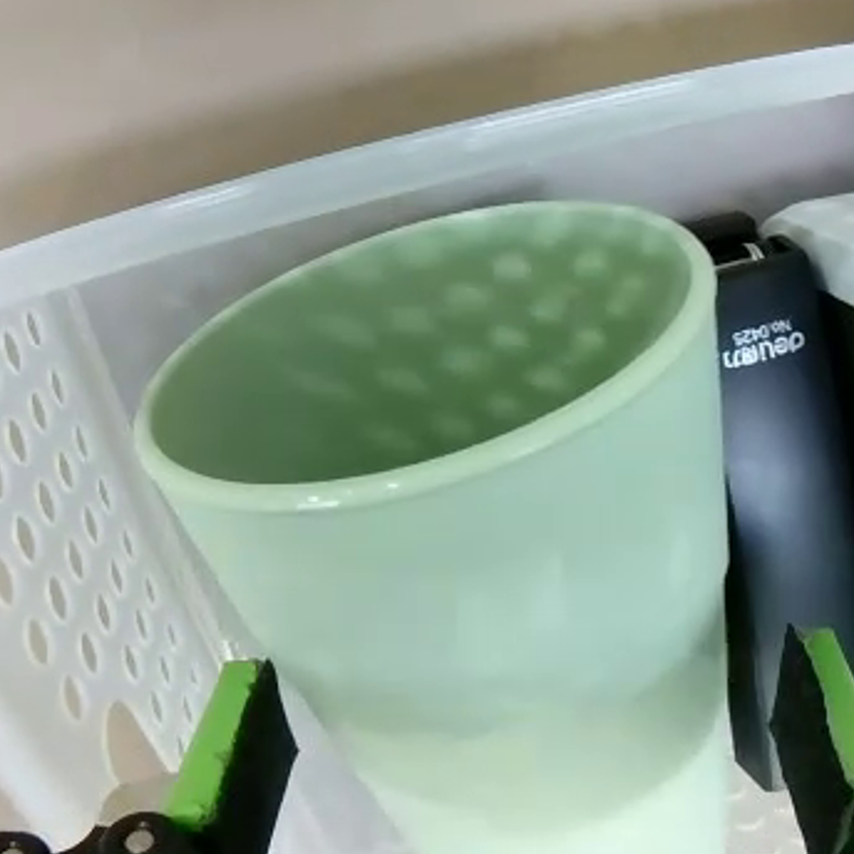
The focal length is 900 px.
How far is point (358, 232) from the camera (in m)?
0.172
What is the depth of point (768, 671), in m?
0.170
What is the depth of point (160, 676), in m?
0.164
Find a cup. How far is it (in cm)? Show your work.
Location: (443, 371)
Endpoints: (232, 600), (723, 577)
Apparent span = sqrt((723 - 232)**2 + (600 - 577)**2) = 492 px
True span ~ 6.9 cm
Distance from the camera = focal length * true span / apparent span = 900 * 6.9 / 492 = 12.6 cm
